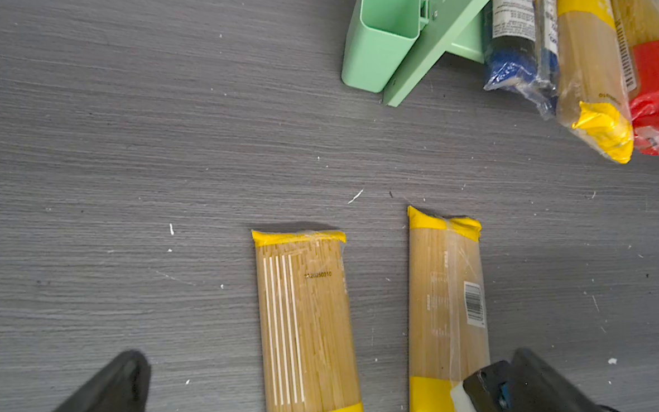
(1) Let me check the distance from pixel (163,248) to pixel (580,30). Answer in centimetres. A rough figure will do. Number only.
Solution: 44
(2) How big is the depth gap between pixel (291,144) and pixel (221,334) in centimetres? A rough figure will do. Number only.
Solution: 7
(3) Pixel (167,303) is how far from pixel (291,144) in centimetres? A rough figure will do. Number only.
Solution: 19
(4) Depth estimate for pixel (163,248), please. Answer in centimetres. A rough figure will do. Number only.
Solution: 34
